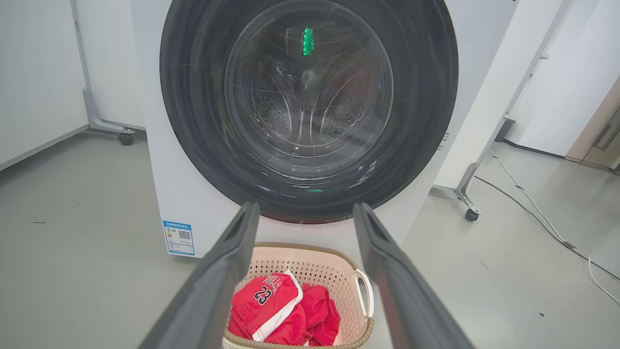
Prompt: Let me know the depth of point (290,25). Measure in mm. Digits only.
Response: 369

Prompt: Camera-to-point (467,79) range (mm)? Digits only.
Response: 405

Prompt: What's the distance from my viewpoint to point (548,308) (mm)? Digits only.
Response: 632

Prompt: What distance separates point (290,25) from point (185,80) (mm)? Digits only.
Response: 189

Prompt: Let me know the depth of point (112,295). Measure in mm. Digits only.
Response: 475

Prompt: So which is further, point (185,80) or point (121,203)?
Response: point (121,203)

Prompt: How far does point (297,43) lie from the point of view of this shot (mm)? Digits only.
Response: 387

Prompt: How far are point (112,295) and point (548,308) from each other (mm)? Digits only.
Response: 1105

